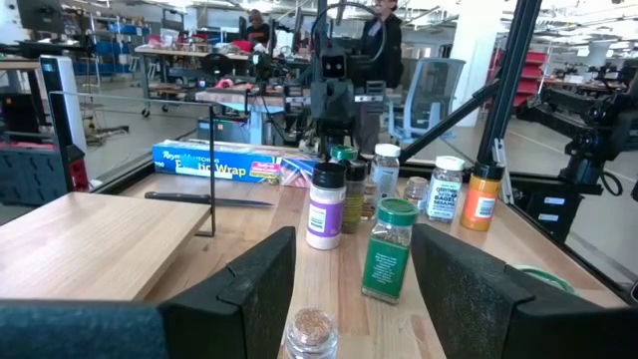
Query: Say how far the spice jar at x=389, y=244 is from the purple label at x=324, y=213. Tell me briefly.
Result: About 4.6 in apart.
Query: I'm curious how wide the purple label at x=324, y=213 is. Tell me briefly.
Result: About 1.7 in.
Query: What distance is the spice jar at x=389, y=244 from the camera at? Answer in a sentence.
Result: I'd estimate 12.7 in.
Query: Depth of the purple label at x=324, y=213 from the viewer? Answer in a sentence.
Result: I'd say 16.4 in.
